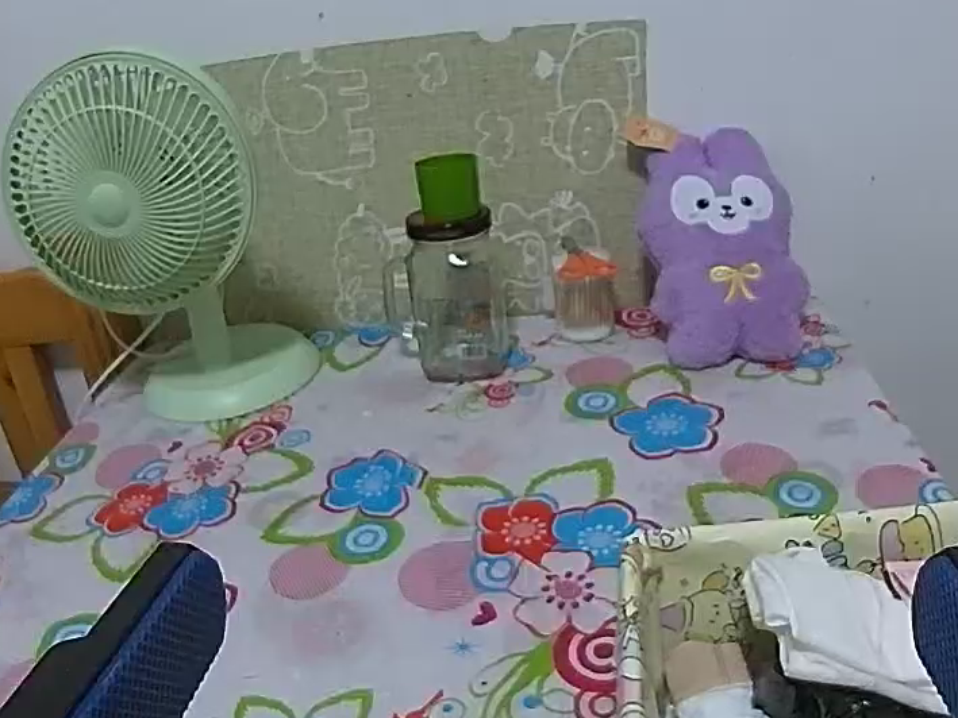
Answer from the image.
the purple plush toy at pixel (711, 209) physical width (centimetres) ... 12.1
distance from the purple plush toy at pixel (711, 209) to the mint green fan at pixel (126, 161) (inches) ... 18.8
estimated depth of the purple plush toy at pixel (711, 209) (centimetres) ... 70.9
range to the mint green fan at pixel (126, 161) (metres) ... 0.542
